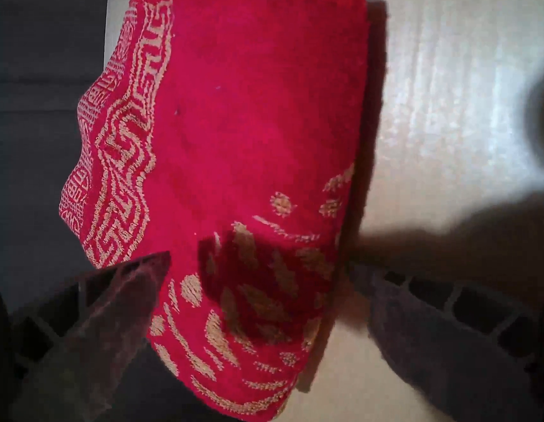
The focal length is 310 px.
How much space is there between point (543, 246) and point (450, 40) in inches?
2.32

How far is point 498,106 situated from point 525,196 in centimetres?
2.4

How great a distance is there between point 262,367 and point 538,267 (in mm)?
95

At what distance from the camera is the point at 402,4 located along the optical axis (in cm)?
8.0

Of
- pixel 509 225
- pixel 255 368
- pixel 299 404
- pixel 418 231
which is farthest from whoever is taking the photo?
pixel 299 404

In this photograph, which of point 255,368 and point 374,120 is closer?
point 374,120

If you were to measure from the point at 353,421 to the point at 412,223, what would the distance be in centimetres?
9.6

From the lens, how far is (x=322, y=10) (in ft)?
0.246

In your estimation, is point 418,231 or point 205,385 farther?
point 205,385

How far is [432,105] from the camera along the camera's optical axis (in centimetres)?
8.1

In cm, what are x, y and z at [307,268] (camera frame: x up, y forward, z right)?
(-1.9, 10.0, 1.1)

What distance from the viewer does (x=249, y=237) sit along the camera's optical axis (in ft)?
0.335

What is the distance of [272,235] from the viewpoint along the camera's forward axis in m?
0.097

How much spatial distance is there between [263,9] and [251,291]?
88mm

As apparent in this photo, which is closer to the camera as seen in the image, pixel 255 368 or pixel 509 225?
pixel 509 225

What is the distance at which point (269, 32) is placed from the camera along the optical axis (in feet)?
0.260

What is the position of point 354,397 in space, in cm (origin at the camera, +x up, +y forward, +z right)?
(-7.9, 12.8, 3.4)

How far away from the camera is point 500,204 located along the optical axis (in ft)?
0.242

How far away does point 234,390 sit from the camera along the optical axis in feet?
0.407

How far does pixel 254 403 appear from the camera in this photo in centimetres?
12.4

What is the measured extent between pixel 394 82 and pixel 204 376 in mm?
136

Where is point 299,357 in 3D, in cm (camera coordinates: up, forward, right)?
(-5.5, 11.7, 1.0)

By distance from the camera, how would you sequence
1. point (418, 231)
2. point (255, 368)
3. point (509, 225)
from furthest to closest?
point (255, 368) > point (418, 231) > point (509, 225)
